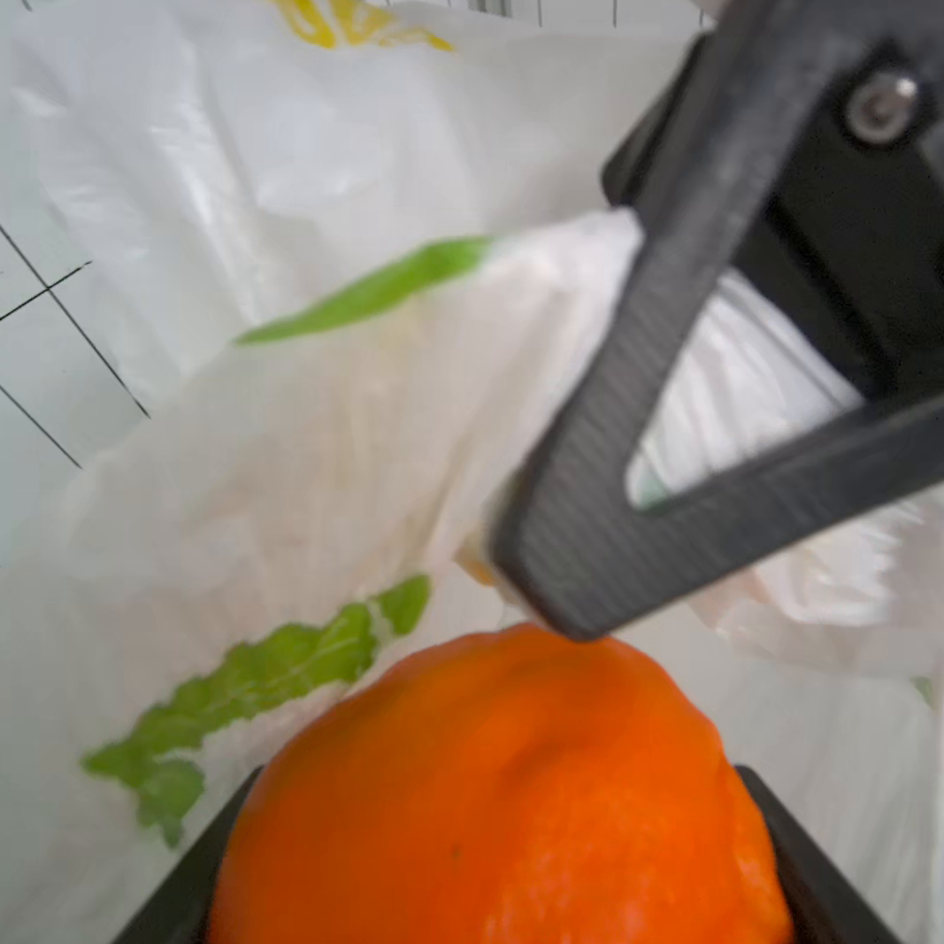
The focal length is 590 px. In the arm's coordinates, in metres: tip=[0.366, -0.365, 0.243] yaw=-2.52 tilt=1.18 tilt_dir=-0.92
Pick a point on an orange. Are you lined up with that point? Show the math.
Orange: pixel (507, 821)
Going straight down, the gripper lands at: (494, 793)
Error right in the picture: about 0.005 m
Error up in the picture: about -0.011 m
Picture right, in the arm's axes = (cos(yaw), sin(yaw)) = (cos(-2.52), sin(-2.52)) = (-0.813, -0.582)
Picture up, in the arm's axes = (-sin(yaw), cos(yaw)) = (0.582, -0.813)
Move = error right * picture right + error up * picture up = 0.005 * (-0.813, -0.582) + (-0.011) * (0.582, -0.813) = (-0.010, 0.006) m
Target = tip + move = (0.366, -0.365) + (-0.010, 0.006) = (0.356, -0.359) m
Distance to move = sqrt((-0.010)^2 + 0.006^2) = 0.012 m
Lined up (within 0.02 m)? 0.012 < 0.02, so yes
